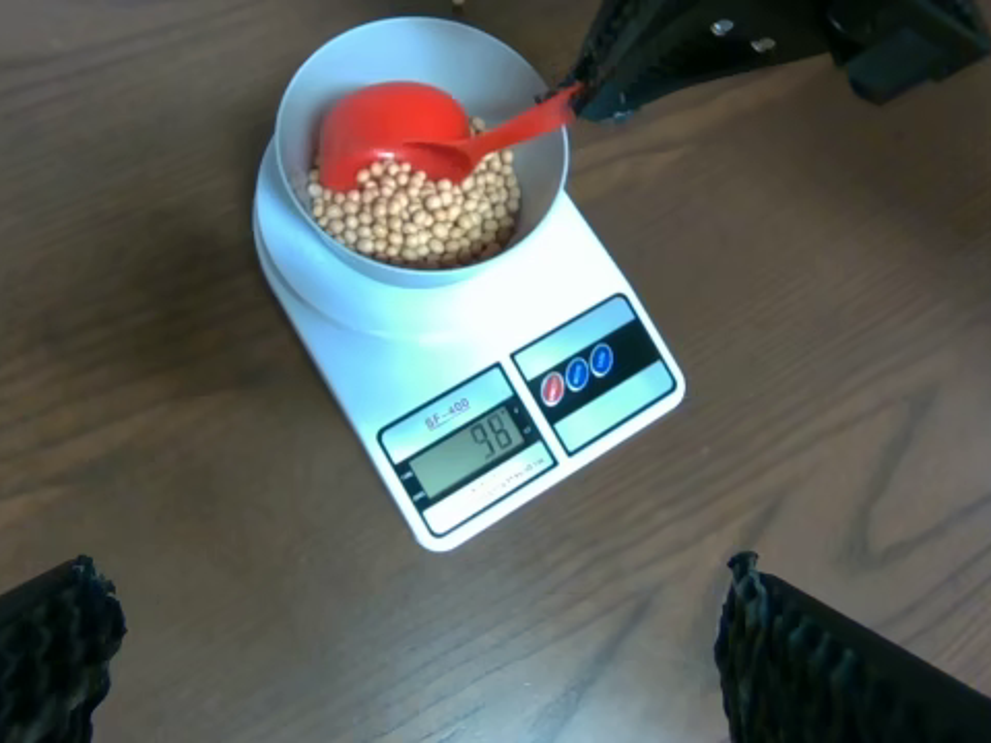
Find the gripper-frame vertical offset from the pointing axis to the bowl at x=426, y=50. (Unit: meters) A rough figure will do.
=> 0.07 meters up
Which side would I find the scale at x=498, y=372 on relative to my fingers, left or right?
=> right
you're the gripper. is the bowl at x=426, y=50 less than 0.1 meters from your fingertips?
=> no
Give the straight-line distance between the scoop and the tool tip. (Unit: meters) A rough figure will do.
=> 0.20 meters
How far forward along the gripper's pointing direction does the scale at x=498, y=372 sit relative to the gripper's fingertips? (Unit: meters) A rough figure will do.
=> 0.21 meters
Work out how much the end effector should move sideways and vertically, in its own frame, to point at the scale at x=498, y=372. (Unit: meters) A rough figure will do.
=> 0.03 meters right / 0.07 meters down
